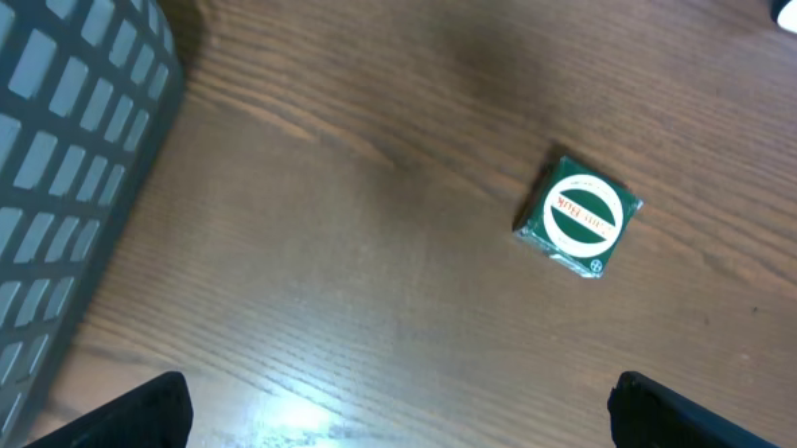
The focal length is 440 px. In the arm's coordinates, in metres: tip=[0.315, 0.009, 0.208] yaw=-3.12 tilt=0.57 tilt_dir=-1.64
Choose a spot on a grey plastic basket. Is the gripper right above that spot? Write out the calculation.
Grey plastic basket: at (74, 80)
Spot straight below the gripper: (375, 322)
Offset right in the picture ≈ -0.142 m
Offset up in the picture ≈ 0.116 m
Picture right, in the arm's axes = (cos(yaw), sin(yaw)) = (cos(-3.12), sin(-3.12)) = (-1.000, -0.022)
Picture up, in the arm's axes = (-sin(yaw), cos(yaw)) = (0.022, -1.000)
Move = offset right × picture right + offset up × picture up = -0.142 × (-1.000, -0.022) + 0.116 × (0.022, -1.000) = (0.145, -0.113) m
Target = tip + move = (0.315, 0.009) + (0.145, -0.113) = (0.460, -0.104) m
Length of the move = √(0.145² + (-0.113)²) = 0.184 m
Lined up (within 0.02 m)? 0.184 ≥ 0.02, so no
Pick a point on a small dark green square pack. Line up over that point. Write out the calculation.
Small dark green square pack: at (586, 207)
Spot straight below the gripper: (375, 322)
Offset right in the picture ≈ 0.142 m
Offset up in the picture ≈ 0.081 m
Picture right, in the arm's axes = (cos(yaw), sin(yaw)) = (cos(-3.12), sin(-3.12)) = (-1.000, -0.022)
Picture up, in the arm's axes = (-sin(yaw), cos(yaw)) = (0.022, -1.000)
Move = offset right × picture right + offset up × picture up = 0.142 × (-1.000, -0.022) + 0.081 × (0.022, -1.000) = (-0.140, -0.084) m
Target = tip + move = (0.315, 0.009) + (-0.140, -0.084) = (0.175, -0.075) m
Length of the move = √((-0.140)² + (-0.084)²) = 0.163 m
Lined up already (within 0.02 m)? 0.163 ≥ 0.02, so no
